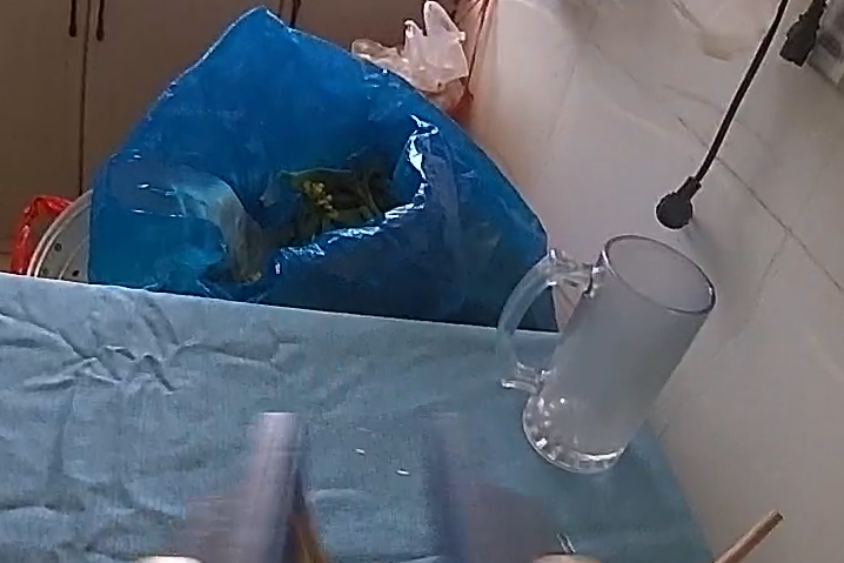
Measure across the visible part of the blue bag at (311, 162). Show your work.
Actual size ≈ 40.3 cm
Edge pixels: (126, 140), (511, 186)
Size in the image = √((511 − 126)² + (186 − 140)²) = 388 px
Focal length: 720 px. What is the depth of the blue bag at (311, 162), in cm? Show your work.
Distance = focal length × actual size / size in the image = 720 × 40.3 / 388 = 74.8 cm
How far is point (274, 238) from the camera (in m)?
0.786
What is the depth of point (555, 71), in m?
0.967
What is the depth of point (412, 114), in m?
0.764
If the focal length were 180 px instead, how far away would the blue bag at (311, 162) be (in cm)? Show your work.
Distance = focal length × actual size / size in the image = 180 × 40.3 / 388 = 18.7 cm
